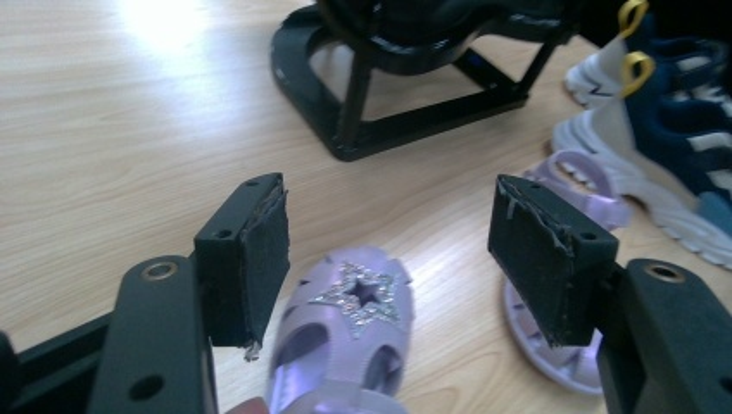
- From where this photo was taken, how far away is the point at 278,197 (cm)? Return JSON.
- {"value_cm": 10.1}
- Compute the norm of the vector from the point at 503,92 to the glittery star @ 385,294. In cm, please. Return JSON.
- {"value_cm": 32.1}
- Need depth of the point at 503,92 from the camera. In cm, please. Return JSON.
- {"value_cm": 41.9}
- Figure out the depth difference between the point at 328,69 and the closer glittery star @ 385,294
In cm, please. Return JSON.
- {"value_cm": 20.0}
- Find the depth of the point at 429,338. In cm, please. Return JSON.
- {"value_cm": 23.0}
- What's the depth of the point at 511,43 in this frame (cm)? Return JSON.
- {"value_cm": 54.4}
